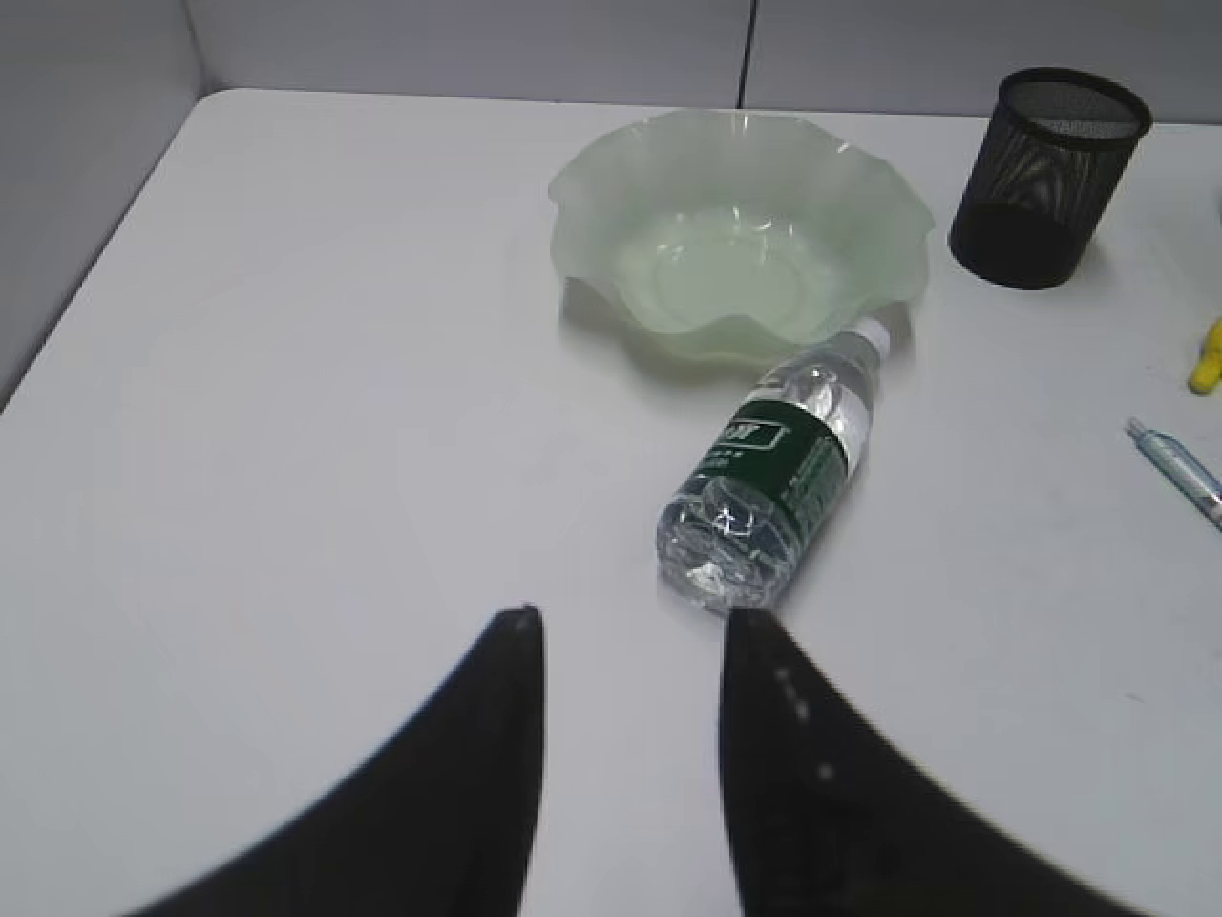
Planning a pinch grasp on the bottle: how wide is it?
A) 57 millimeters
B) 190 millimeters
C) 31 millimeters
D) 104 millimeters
A
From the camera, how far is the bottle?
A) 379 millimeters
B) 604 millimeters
A
